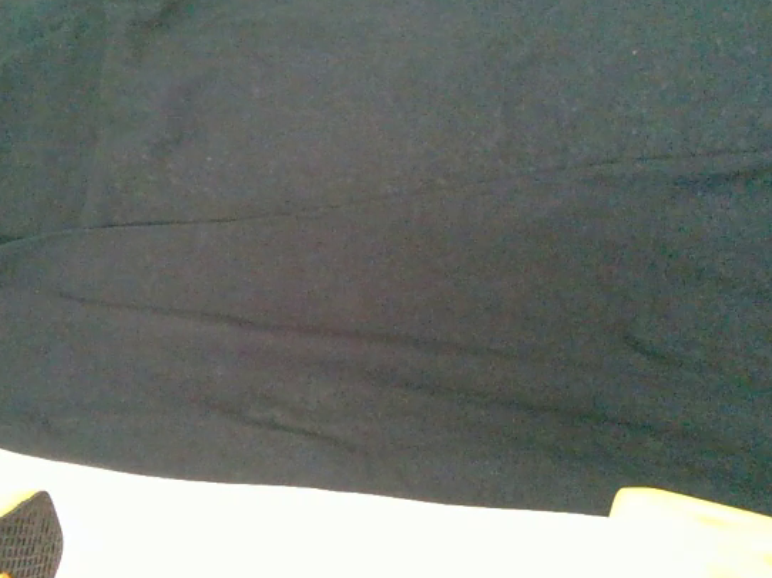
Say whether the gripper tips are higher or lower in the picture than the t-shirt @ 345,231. Lower.
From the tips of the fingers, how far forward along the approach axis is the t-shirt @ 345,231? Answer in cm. Approx. 20 centimeters.
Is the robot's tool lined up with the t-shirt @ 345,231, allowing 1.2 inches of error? yes
